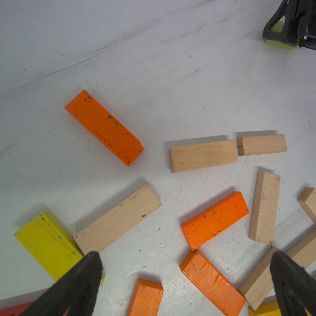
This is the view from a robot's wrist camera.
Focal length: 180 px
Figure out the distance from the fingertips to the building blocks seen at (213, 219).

about 132 millimetres

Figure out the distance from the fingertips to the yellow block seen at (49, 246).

about 149 millimetres

